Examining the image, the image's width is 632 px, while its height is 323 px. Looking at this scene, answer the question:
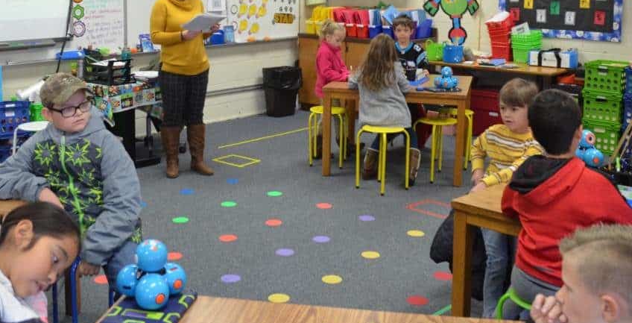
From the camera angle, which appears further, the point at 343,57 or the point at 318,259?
the point at 343,57

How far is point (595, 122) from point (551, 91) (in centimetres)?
443

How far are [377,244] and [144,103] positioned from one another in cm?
248

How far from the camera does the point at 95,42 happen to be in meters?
6.95

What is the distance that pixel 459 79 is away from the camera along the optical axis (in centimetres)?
648

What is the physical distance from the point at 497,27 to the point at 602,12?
885mm

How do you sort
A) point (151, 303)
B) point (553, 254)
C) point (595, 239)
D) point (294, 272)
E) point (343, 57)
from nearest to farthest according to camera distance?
point (595, 239) < point (151, 303) < point (553, 254) < point (294, 272) < point (343, 57)

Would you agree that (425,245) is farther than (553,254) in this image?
Yes

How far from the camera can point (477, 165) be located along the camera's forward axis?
3.95 meters

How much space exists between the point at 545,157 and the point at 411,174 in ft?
10.6

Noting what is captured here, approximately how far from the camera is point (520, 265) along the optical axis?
2.87 metres

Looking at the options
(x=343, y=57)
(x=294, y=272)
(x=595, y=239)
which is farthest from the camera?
(x=343, y=57)

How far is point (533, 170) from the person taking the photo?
9.19 ft

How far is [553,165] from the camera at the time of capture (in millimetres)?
2754

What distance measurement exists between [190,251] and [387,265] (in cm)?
103

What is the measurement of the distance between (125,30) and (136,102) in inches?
39.5

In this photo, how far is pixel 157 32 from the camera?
237 inches

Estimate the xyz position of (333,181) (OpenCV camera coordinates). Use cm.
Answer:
(12, 14, 613)

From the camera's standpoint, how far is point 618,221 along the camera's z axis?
8.54 ft

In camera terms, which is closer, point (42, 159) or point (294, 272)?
point (42, 159)

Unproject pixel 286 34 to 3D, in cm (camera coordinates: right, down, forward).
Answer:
(-29, -125, 881)

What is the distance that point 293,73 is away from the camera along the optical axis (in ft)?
28.0

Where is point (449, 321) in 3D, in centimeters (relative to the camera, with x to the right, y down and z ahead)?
(33, 39, 220)
